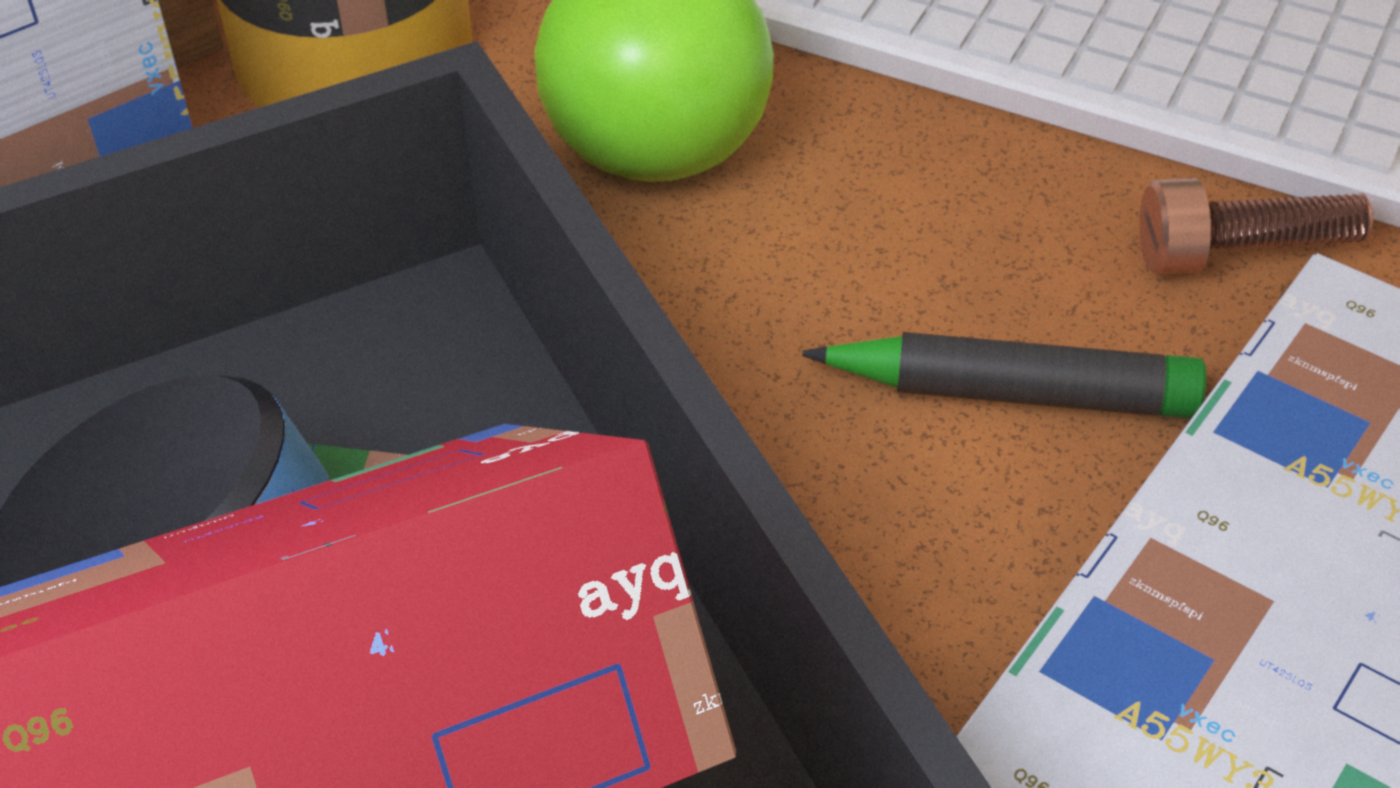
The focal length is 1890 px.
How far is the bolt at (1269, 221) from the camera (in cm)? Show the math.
True span: about 7.3 cm
Edges: (1140, 228), (1372, 216)
Span in the image = sqrt((1372 - 1140)^2 + (228 - 216)^2) = 232 px
Depth = focal length * true span / span in the image = 1890 * 7.3 / 232 = 59.5 cm
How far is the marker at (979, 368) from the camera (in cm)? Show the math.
True span: about 12.1 cm
Edges: (802, 353), (1205, 389)
Span in the image = sqrt((1205 - 802)^2 + (389 - 353)^2) = 405 px
Depth = focal length * true span / span in the image = 1890 * 12.1 / 405 = 56.5 cm
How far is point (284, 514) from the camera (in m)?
0.402
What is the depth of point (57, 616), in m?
0.348
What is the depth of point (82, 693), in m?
0.325
